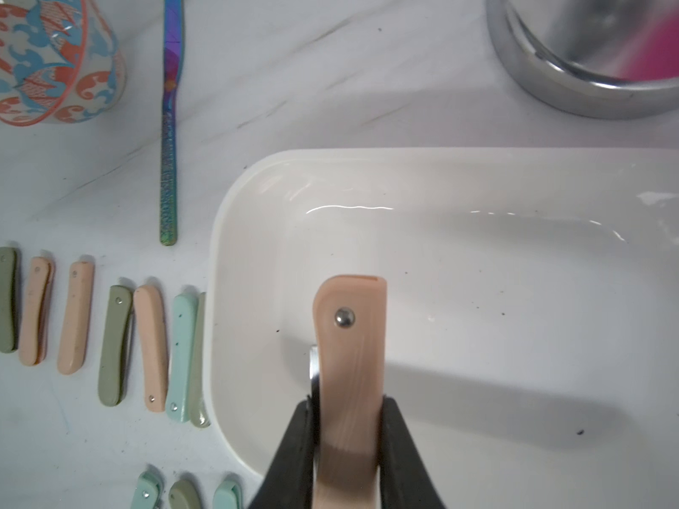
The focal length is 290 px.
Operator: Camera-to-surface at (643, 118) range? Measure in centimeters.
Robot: 15.3 cm
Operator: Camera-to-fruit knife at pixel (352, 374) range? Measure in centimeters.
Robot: 8.7 cm
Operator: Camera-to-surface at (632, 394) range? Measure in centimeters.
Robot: 15.2 cm
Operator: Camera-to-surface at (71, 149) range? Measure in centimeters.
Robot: 28.0 cm
